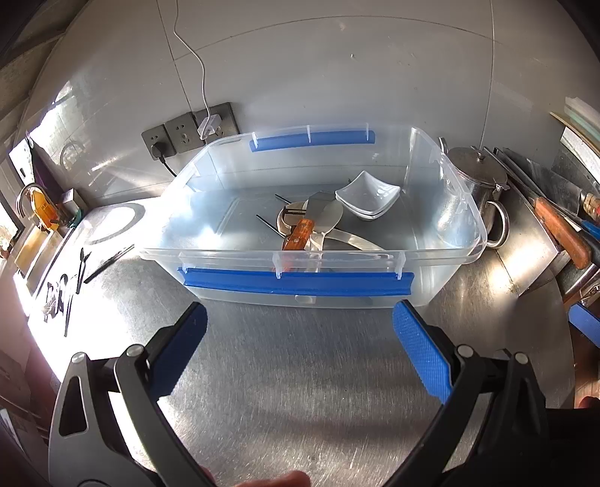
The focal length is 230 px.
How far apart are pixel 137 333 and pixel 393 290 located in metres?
0.42

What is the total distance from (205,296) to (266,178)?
0.976ft

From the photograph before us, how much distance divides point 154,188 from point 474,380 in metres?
0.79

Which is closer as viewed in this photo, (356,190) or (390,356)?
(390,356)

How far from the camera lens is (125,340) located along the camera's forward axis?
1.003 feet

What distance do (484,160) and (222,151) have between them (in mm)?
498

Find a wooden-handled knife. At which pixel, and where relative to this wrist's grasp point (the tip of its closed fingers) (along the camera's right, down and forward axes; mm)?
(298, 234), offset (-2, -44, 211)

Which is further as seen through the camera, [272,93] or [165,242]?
[272,93]

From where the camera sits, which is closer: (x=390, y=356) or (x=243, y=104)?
(x=390, y=356)

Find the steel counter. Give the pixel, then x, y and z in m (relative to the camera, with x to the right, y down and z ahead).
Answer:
[300, 393], at (0.000, 0.187, 0.236)

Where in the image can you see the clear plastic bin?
(465,209)

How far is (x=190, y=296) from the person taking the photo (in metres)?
0.36

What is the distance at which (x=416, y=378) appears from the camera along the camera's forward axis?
8.69 inches

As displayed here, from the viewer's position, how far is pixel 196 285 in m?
0.24

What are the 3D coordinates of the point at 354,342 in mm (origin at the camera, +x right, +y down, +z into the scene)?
(71, 133, 271)

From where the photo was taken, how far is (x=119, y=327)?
0.33 metres

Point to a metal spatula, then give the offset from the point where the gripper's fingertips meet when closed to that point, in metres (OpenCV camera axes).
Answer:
[330,217], offset (0.051, -0.073, 0.253)

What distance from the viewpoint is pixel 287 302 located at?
31.8cm

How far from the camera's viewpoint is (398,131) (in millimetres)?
379

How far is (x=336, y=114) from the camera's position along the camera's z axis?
1.273 feet

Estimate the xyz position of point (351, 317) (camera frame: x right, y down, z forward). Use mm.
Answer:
(71, 105, 296)
